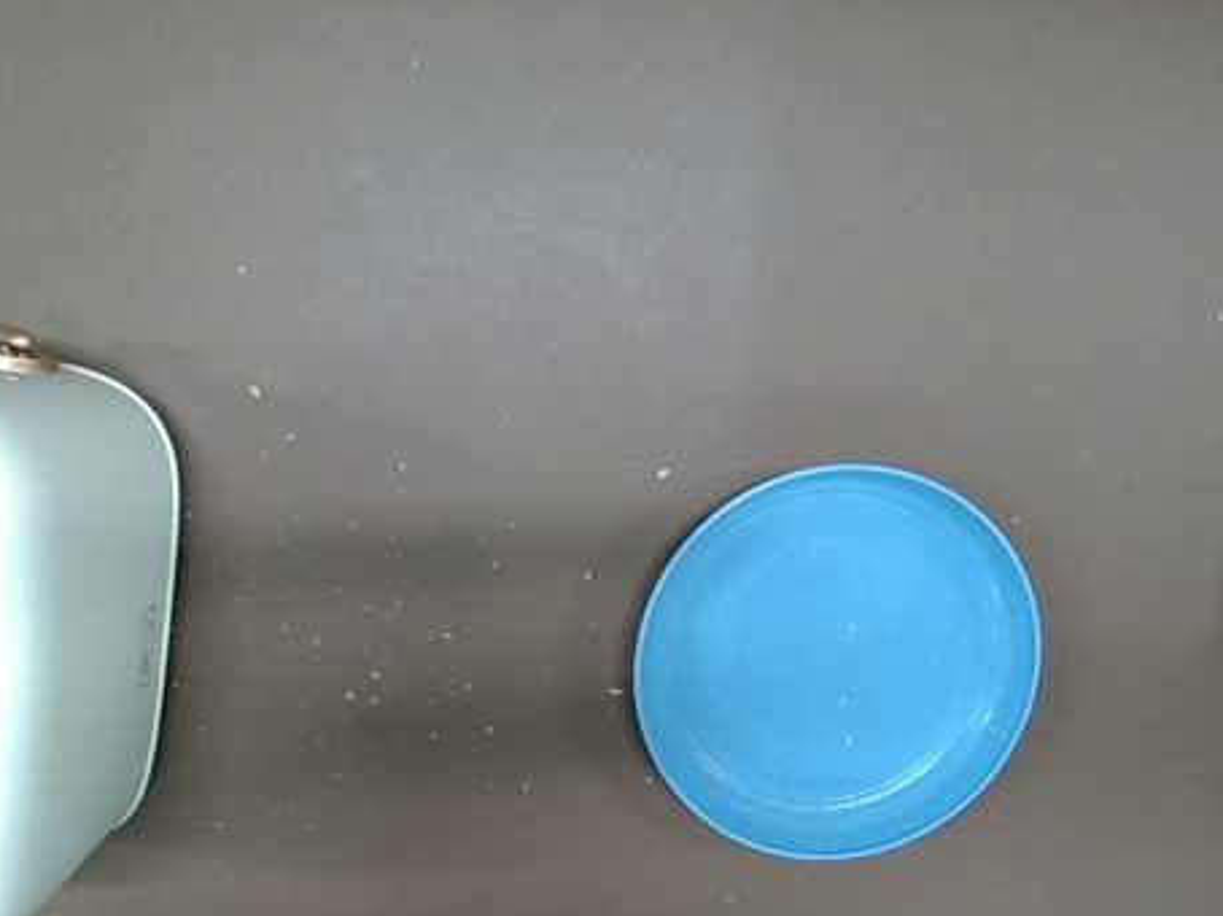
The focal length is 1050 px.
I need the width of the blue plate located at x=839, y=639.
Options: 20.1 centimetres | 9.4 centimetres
20.1 centimetres
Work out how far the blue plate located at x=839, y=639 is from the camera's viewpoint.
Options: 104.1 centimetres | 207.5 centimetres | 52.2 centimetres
52.2 centimetres
